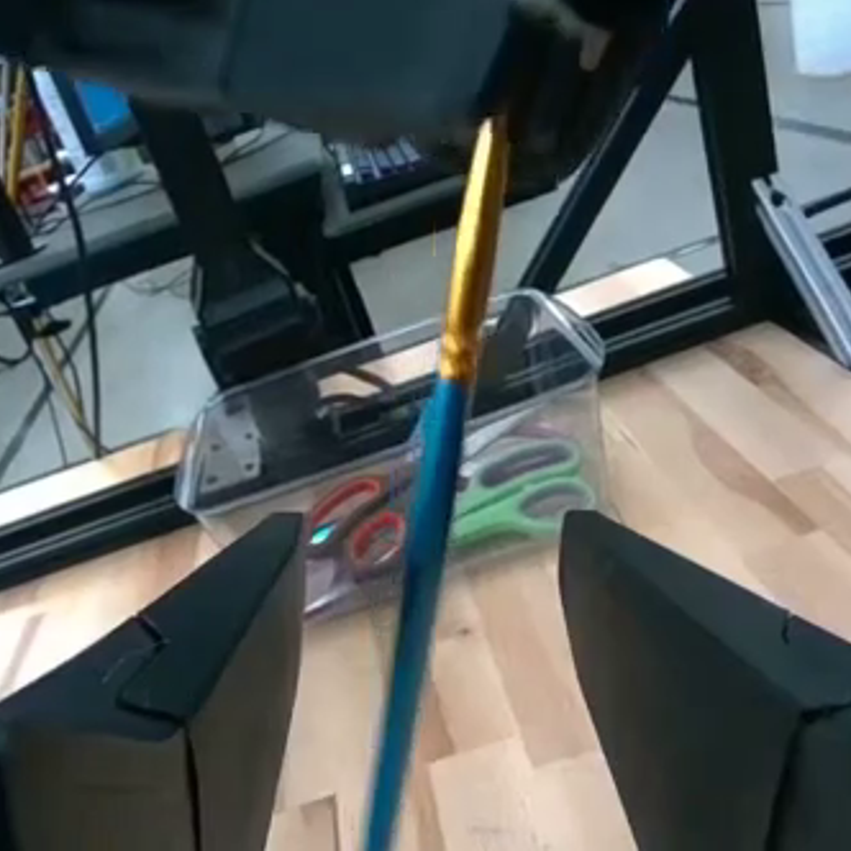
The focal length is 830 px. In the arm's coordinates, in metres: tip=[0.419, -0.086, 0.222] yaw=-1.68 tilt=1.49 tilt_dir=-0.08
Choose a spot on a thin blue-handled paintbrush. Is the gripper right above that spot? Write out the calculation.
Thin blue-handled paintbrush: at (488, 175)
Spot straight below the gripper: (437, 542)
Error right in the picture ≈ 0.018 m
Error up in the picture ≈ -0.006 m (measured parallel to the ground, though from here the point appears above the landing spot)
Picture right, in the arm's axes = (cos(yaw), sin(yaw)) = (cos(-1.68), sin(-1.68)) = (-0.109, -0.994)
Picture up, in the arm's axes = (-sin(yaw), cos(yaw)) = (0.994, -0.109)
Move = error right × picture right + error up × picture up = 0.018 × (-0.109, -0.994) + (-0.006) × (0.994, -0.109) = (-0.008, -0.017) m
Target = tip + move = (0.419, -0.086) + (-0.008, -0.017) = (0.411, -0.103) m
Length of the move = √((-0.008)² + (-0.017)²) = 0.019 m
Lined up (within 0.02 m)? 0.019 < 0.02, so yes
